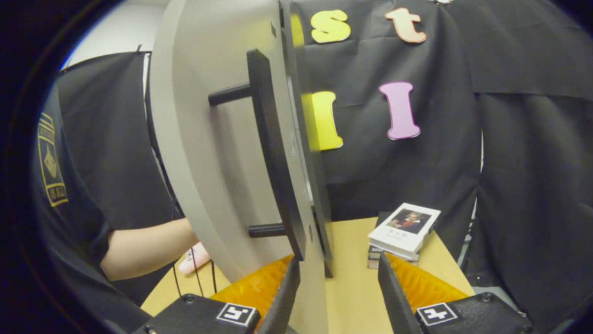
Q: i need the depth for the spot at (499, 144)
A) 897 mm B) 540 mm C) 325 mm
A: B)
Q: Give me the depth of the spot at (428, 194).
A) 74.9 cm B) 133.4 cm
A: A)
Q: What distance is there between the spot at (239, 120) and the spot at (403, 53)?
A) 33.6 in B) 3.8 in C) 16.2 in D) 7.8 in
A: A)
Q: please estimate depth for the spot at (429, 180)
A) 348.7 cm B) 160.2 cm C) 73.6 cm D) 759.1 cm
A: C)
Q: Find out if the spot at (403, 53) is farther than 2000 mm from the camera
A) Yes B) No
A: B)
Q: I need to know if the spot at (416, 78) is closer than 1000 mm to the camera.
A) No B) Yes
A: B)
